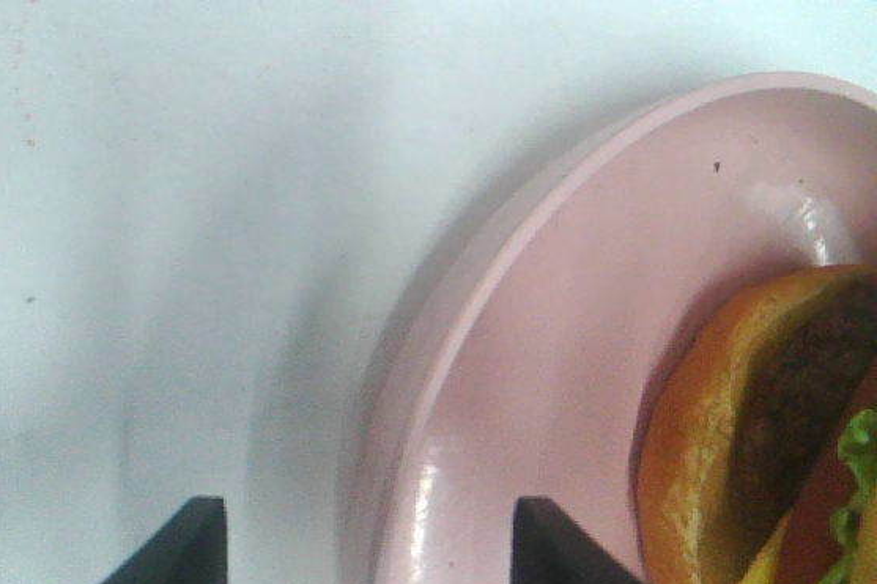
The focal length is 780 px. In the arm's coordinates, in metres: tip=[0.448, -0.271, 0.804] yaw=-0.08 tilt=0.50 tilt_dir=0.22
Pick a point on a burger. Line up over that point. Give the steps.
Burger: at (756, 480)
Where the gripper would land: (260, 451)
Gap right in the picture ≈ 0.104 m
Gap up in the picture ≈ -0.012 m
Picture right, in the arm's axes = (cos(yaw), sin(yaw)) = (cos(-0.08), sin(-0.08)) = (0.997, -0.080)
Picture up, in the arm's axes = (-sin(yaw), cos(yaw)) = (0.080, 0.997)
Move = gap right * picture right + gap up * picture up = 0.104 * (0.997, -0.080) + (-0.012) * (0.080, 0.997) = (0.103, -0.020) m
New position = tip + move = (0.448, -0.271) + (0.103, -0.020) = (0.551, -0.291) m
Distance to move = sqrt(0.103^2 + (-0.020)^2) = 0.105 m
Lined up before the move (within 0.02 m)? 0.105 >= 0.02, so no
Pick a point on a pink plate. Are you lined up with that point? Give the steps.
Pink plate: at (528, 365)
Where the gripper would land: (260, 451)
Gap right in the picture ≈ 0.065 m
Gap up in the picture ≈ 0.012 m
Picture right, in the arm's axes = (cos(yaw), sin(yaw)) = (cos(-0.08), sin(-0.08)) = (0.997, -0.080)
Picture up, in the arm's axes = (-sin(yaw), cos(yaw)) = (0.080, 0.997)
Move = gap right * picture right + gap up * picture up = 0.065 * (0.997, -0.080) + 0.012 * (0.080, 0.997) = (0.066, 0.007) m
New position = tip + move = (0.448, -0.271) + (0.066, 0.007) = (0.514, -0.264) m
Distance to move = sqrt(0.066^2 + 0.007^2) = 0.066 m
Lined up (within 0.02 m)? 0.066 >= 0.02, so no
